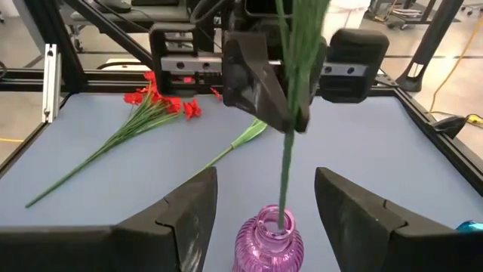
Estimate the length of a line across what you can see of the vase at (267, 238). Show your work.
Actual span ≈ 5.5 cm
Endpoints: (236, 238), (300, 238)
Span in the image = 300 − 236 = 64 px
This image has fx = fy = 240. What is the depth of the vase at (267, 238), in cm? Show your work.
Distance from the camera = focal length × actual span ÷ span in the image = 240 × 5.5 ÷ 64 = 20.6 cm
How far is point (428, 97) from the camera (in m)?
2.221
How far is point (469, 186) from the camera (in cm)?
38.4
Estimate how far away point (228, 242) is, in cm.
29.8
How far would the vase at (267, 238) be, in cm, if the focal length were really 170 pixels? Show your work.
Distance from the camera = focal length × actual span ÷ span in the image = 170 × 5.5 ÷ 64 = 14.6 cm
